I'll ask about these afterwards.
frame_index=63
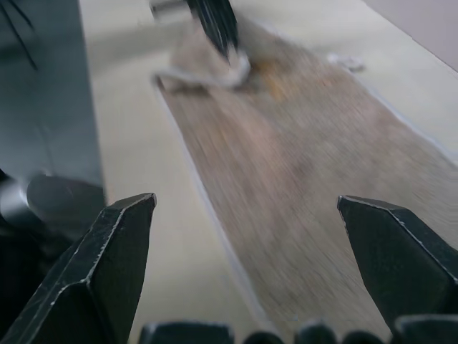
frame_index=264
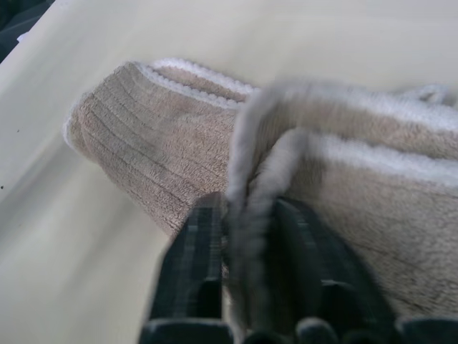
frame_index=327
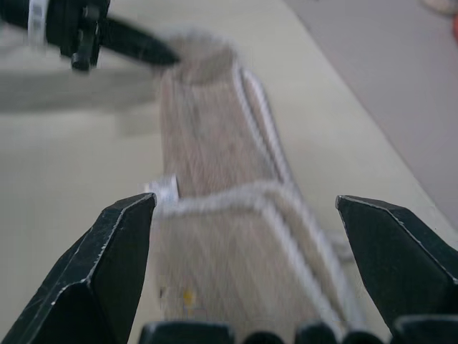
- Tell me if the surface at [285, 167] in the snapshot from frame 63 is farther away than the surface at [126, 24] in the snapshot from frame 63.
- No
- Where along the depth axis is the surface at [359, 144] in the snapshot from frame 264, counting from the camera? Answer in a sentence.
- The camera is separated from the surface at [359, 144] in the snapshot from frame 264 by 102 millimetres.
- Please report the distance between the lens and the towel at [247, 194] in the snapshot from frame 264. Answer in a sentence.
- Seen from the camera, the towel at [247, 194] in the snapshot from frame 264 lies at a depth of 96 millimetres.
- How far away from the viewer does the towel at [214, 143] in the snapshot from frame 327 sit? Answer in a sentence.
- Judging by eye, the towel at [214, 143] in the snapshot from frame 327 is 244 millimetres from the camera.
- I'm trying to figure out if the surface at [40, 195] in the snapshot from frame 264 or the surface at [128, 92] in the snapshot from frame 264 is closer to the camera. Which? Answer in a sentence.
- Of the two, the surface at [40, 195] in the snapshot from frame 264 and the surface at [128, 92] in the snapshot from frame 264, the one nearest the camera is the surface at [128, 92] in the snapshot from frame 264.
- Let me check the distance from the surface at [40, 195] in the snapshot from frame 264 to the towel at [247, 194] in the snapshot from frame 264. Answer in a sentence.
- The towel at [247, 194] in the snapshot from frame 264 lies at a distance from the surface at [40, 195] in the snapshot from frame 264 of about 224 millimetres.
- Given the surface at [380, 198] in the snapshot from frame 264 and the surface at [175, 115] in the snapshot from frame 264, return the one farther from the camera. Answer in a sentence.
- Of the pair the surface at [380, 198] in the snapshot from frame 264 and the surface at [175, 115] in the snapshot from frame 264, the one farther out is the surface at [175, 115] in the snapshot from frame 264.
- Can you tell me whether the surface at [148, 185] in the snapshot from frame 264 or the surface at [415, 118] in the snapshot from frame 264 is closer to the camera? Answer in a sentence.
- Of the surface at [148, 185] in the snapshot from frame 264 and the surface at [415, 118] in the snapshot from frame 264, nearest the camera position is the surface at [415, 118] in the snapshot from frame 264.
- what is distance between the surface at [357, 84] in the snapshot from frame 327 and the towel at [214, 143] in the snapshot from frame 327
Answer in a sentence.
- A string stretched from the surface at [357, 84] in the snapshot from frame 327 to the towel at [214, 143] in the snapshot from frame 327 would measure 199 millimetres.
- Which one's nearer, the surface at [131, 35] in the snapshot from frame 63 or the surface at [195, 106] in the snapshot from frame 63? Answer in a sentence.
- Of the surface at [131, 35] in the snapshot from frame 63 and the surface at [195, 106] in the snapshot from frame 63, the lower depth value goes to the surface at [195, 106] in the snapshot from frame 63.
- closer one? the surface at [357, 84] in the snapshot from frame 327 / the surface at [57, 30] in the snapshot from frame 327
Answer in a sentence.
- Of the surface at [57, 30] in the snapshot from frame 327 and the surface at [357, 84] in the snapshot from frame 327, the one nearer the lens is the surface at [57, 30] in the snapshot from frame 327.
